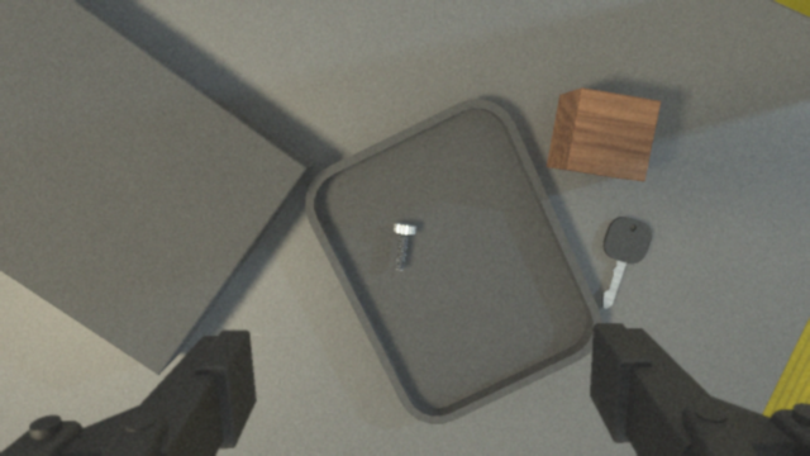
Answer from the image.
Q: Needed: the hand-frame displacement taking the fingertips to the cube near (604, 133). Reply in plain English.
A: About 9.2 cm right, 2.9 cm up and 18.8 cm forward.
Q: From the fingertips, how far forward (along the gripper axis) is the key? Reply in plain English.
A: Something like 21.7 cm.
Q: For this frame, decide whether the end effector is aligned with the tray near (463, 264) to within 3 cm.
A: No.
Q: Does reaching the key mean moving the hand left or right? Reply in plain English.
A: Pretty sure it's right.
